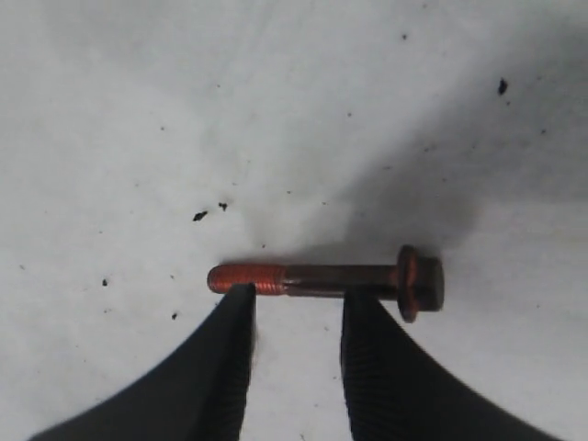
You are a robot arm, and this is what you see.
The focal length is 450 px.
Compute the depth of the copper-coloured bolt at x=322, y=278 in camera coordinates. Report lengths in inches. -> 5.3 inches
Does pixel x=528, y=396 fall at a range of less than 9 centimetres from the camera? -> no
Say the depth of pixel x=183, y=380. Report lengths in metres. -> 0.078 metres
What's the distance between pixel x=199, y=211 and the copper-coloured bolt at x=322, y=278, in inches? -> 1.8 inches
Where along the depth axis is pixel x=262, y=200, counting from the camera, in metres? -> 0.139 metres
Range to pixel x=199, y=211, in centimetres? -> 14.8 centimetres
